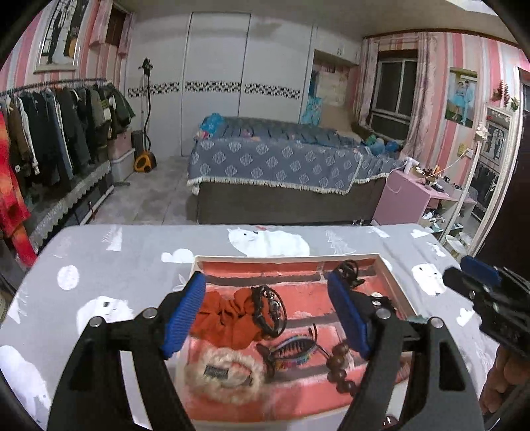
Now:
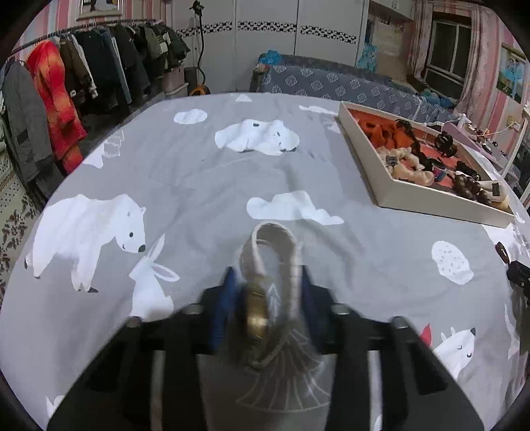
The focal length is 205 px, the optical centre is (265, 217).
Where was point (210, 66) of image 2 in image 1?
[156, 131]
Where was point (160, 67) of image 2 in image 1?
[103, 136]
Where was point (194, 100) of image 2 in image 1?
[79, 241]
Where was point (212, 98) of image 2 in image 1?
[92, 239]
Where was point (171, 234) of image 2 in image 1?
out of view
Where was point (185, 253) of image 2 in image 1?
out of view
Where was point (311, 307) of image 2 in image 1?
on the gripper
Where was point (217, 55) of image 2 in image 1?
[163, 118]
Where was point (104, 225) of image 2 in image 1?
out of view
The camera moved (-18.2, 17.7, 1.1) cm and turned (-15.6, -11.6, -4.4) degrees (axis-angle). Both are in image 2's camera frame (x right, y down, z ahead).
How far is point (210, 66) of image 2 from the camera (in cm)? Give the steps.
Match in image 1: (156, 131)
Lens distortion: too large to triangulate
Estimated depth ≈ 249.2 cm
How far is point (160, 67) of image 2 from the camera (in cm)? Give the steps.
Match in image 1: (103, 136)
Lens distortion: too large to triangulate
Estimated depth ≈ 138.3 cm
